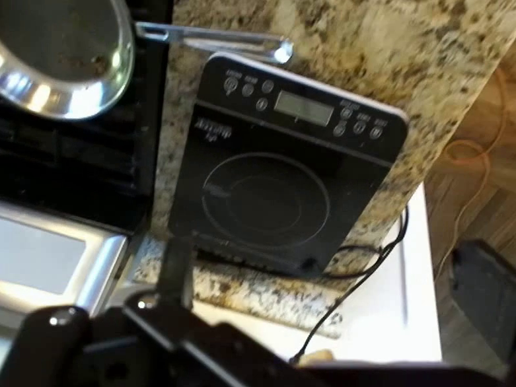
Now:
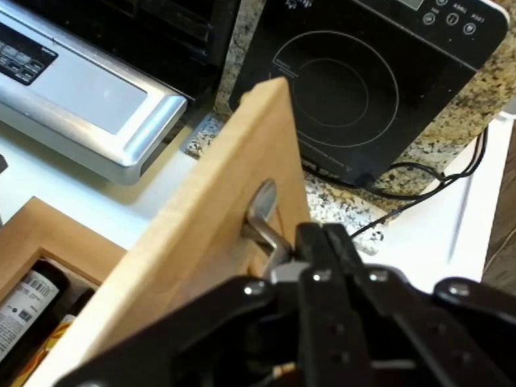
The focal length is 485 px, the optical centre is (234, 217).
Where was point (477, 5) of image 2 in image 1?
[378, 113]
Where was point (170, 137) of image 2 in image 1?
[118, 272]
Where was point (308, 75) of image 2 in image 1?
[240, 192]
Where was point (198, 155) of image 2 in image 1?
[145, 281]
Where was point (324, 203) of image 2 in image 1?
[278, 298]
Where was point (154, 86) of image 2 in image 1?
[91, 233]
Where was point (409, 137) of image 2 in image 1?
[345, 227]
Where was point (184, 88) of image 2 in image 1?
[119, 223]
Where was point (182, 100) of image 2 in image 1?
[122, 238]
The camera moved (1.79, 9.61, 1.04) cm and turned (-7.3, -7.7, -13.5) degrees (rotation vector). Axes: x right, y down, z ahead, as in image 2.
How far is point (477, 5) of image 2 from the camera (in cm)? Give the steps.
Match in image 1: (378, 113)
Lens distortion: small
Corrected for the turn = (378, 113) rotated by (7.3, 7.7, 13.5) degrees = (488, 87)
Shift in y = 87 - 5 = 82 px
Pixels from centre = 87 - 217 = -130 px
Depth = (focal length * move down - pixels from centre * move ahead) / shift = (485 * 9.61 - (-130) * 1.04) / 82 = (4660.85 - (-135.2)) / 82 = 4796.05 / 82 = 58.5 cm
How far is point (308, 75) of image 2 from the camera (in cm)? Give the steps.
Match in image 1: (240, 192)
Lens distortion: small
Corrected for the turn = (240, 192) rotated by (7.3, 7.7, 13.5) degrees = (319, 139)
Shift in y = 139 - 75 = 64 px
Pixels from centre = 139 - 217 = -78 px
Depth = (focal length * move down - pixels from centre * move ahead) / shift = (485 * 9.61 - (-78) * 1.04) / 64 = (4660.85 - (-81.12)) / 64 = 4741.97 / 64 = 74.1 cm
